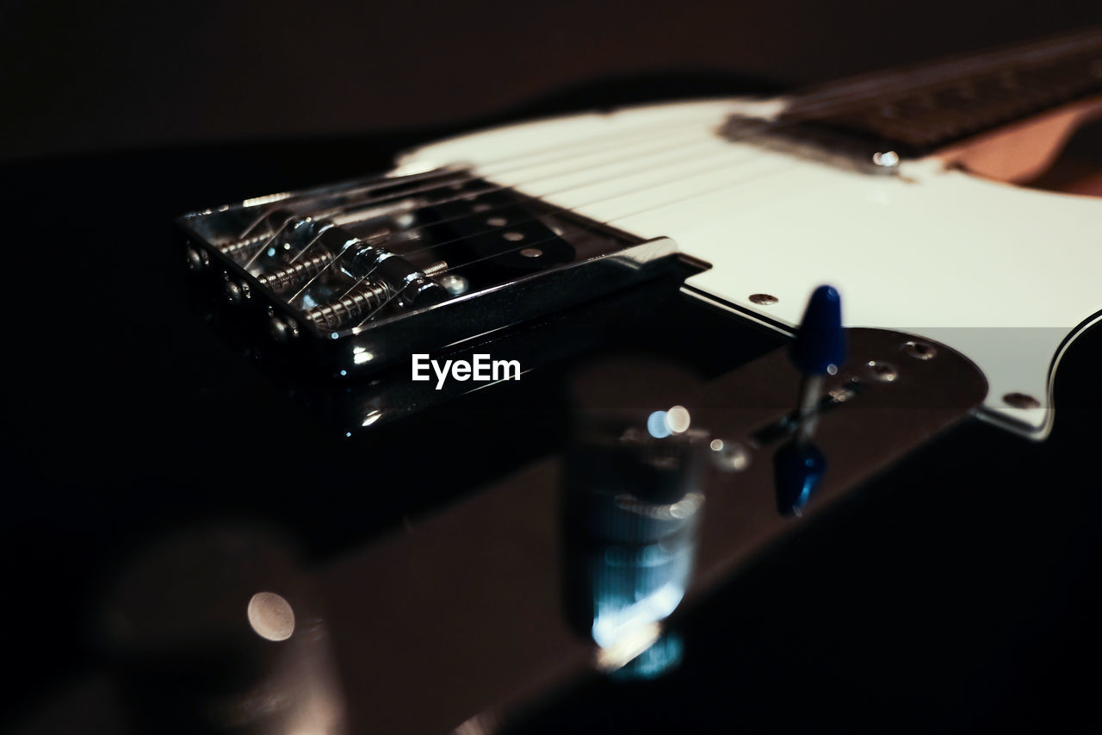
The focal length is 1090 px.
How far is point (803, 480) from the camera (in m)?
0.16
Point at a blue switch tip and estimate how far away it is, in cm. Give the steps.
Location: (820, 334)
Edge pixels: (814, 374), (827, 286)
Span in the image = sqrt((827 - 814)^2 + (374 - 286)^2) = 89 px
Physical span ≈ 1.4 cm
Distance from the camera = focal length * physical span / span in the image = 1090 * 1.4 / 89 = 17.1 cm
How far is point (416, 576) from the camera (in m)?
0.14
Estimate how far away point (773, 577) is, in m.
0.15
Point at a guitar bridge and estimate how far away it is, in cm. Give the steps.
Location: (406, 262)
Edge pixels: (191, 266), (671, 258)
Span in the image = sqrt((671 - 191)^2 + (266 - 258)^2) = 480 px
Physical span ≈ 9.4 cm
Distance from the camera = focal length * physical span / span in the image = 1090 * 9.4 / 480 = 21.3 cm
